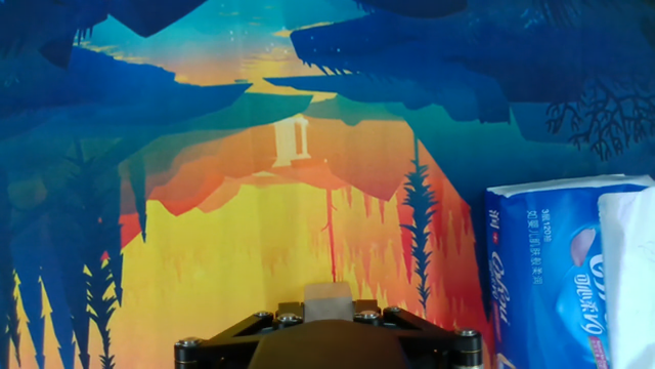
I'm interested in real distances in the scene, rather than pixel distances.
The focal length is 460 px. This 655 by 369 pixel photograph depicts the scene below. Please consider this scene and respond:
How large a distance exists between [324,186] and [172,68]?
0.383 feet

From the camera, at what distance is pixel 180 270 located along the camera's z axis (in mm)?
291

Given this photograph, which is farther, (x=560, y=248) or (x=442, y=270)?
(x=442, y=270)

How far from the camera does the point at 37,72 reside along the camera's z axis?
27.6 cm

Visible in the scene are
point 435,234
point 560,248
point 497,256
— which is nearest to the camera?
point 560,248

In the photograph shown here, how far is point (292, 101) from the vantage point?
28.6 centimetres

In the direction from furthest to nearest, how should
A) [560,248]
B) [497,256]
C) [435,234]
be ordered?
[435,234], [497,256], [560,248]

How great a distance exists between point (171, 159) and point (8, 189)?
3.91 inches

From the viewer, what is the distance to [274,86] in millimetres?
284

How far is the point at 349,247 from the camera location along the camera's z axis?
0.973ft

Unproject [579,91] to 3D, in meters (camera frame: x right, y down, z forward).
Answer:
(0.158, -0.063, 0.296)

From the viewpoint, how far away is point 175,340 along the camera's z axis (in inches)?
11.61

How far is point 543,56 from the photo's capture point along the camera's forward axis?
29.2 cm

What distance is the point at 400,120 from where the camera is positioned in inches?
11.46

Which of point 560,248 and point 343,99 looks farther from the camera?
point 343,99

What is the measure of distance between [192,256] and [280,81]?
122 mm

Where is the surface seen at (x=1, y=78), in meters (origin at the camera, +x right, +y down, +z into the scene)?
(-0.197, -0.067, 0.275)

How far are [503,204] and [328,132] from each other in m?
0.11

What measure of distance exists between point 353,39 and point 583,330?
0.21 metres

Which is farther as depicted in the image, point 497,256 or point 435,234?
point 435,234

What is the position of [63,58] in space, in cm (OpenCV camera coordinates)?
(-15.9, -7.9, 27.6)

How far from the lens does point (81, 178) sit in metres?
0.28

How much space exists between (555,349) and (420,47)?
0.629ft
